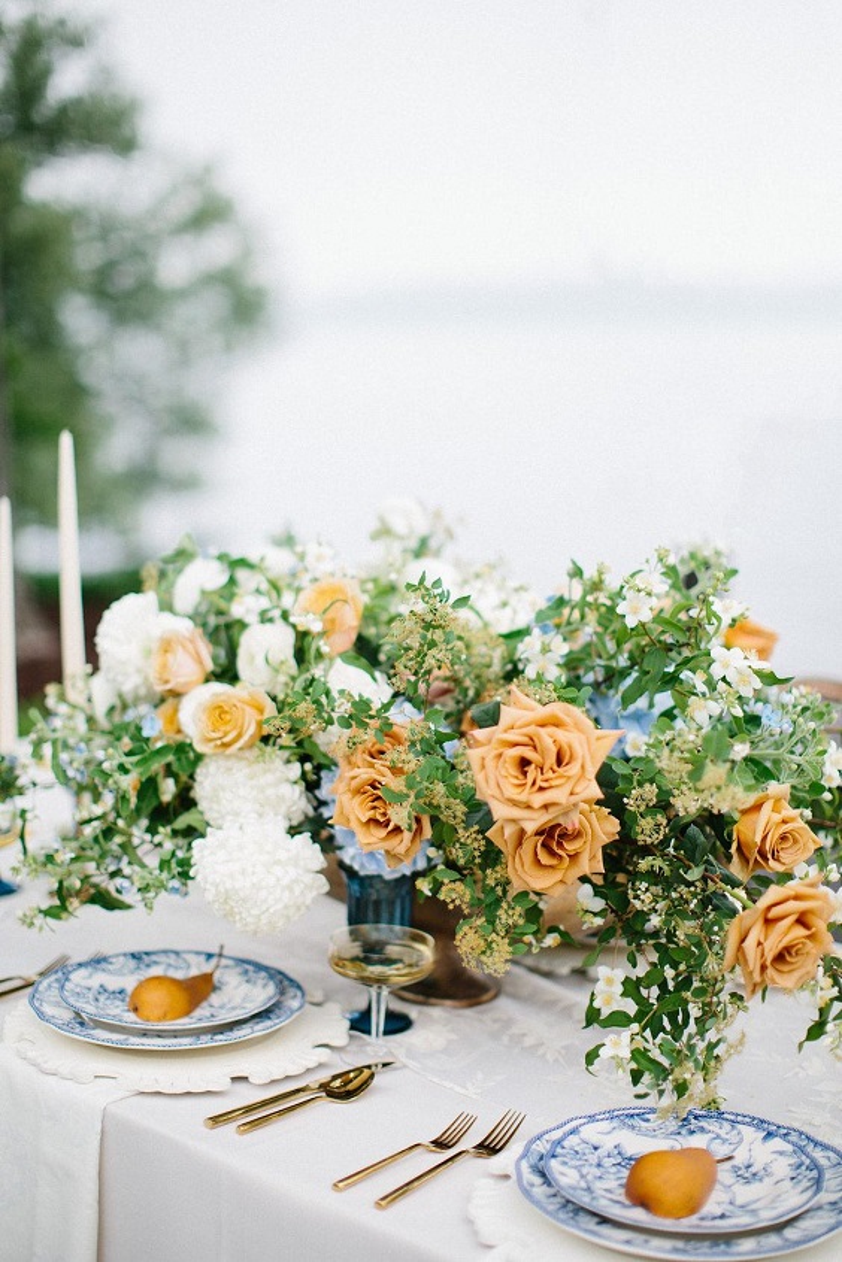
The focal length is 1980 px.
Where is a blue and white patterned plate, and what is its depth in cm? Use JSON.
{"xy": [735, 1192], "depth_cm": 151.9}
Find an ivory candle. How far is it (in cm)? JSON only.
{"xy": [70, 576], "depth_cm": 216.5}
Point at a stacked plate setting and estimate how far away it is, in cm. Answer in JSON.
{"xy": [206, 1025], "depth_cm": 176.4}
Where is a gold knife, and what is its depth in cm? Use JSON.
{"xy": [284, 1095], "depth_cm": 168.1}
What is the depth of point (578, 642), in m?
1.922
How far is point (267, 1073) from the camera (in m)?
1.721
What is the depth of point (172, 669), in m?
1.904
